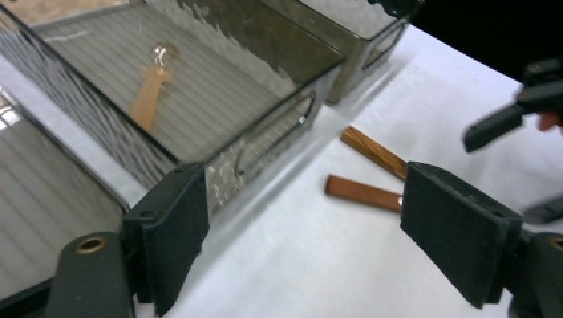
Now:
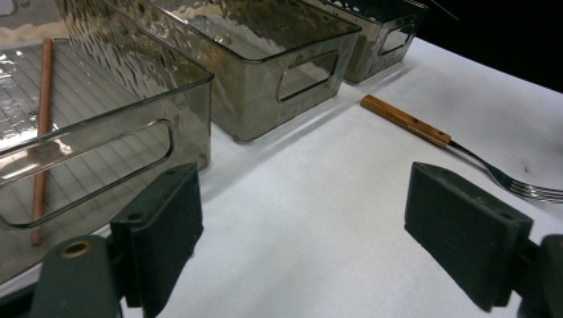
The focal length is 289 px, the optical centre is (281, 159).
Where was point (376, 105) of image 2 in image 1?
[358, 141]
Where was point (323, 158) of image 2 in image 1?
[296, 236]
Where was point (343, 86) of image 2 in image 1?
[321, 111]
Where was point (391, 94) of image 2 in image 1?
[375, 117]
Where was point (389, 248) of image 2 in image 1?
out of view
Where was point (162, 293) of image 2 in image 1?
on the gripper
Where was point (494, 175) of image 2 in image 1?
hidden
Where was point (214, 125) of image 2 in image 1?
hidden
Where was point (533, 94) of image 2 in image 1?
hidden
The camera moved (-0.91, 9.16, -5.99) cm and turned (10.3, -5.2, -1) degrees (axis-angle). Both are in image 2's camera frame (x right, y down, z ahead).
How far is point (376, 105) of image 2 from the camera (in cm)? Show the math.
Same point in image 1: (358, 141)
Lens distortion: small
Corrected for the turn = (358, 141) rotated by (-10.3, 5.2, 1) degrees = (387, 195)
Shift in y = 195 - 105 = 90 px
Pixels from centre = 195 - 159 = 36 px
Depth = (focal length · move down - pixels from centre · move ahead) / shift = (289 · 9.16 - 36 · (-5.99)) / 90 = (2647.24 - (-215.64)) / 90 = 2862.88 / 90 = 31.8 cm
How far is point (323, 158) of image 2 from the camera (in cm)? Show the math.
Same point in image 1: (296, 236)
Lens distortion: small
Corrected for the turn = (296, 236) rotated by (-10.3, 5.2, 1) degrees = (323, 297)
Shift in y = 297 - 158 = 139 px
Pixels from centre = 297 - 159 = 138 px
Depth = (focal length · move down - pixels from centre · move ahead) / shift = (289 · 9.16 - 138 · (-5.99)) / 139 = (2647.24 - (-826.62)) / 139 = 3473.86 / 139 = 25.0 cm
